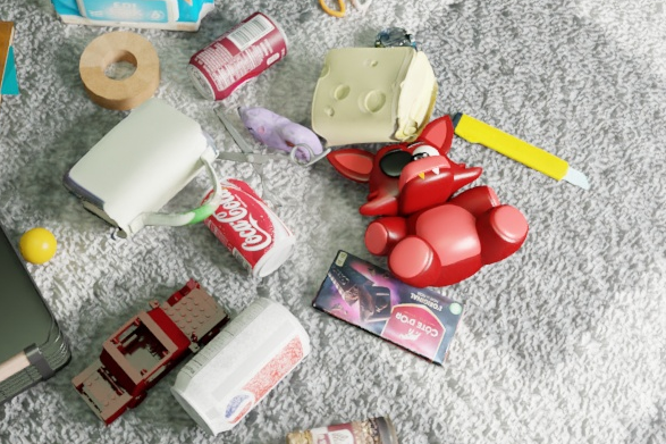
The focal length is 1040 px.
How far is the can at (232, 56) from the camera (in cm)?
122.7
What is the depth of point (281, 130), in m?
1.164
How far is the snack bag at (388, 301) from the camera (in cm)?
112.4
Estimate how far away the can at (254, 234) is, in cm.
113.5
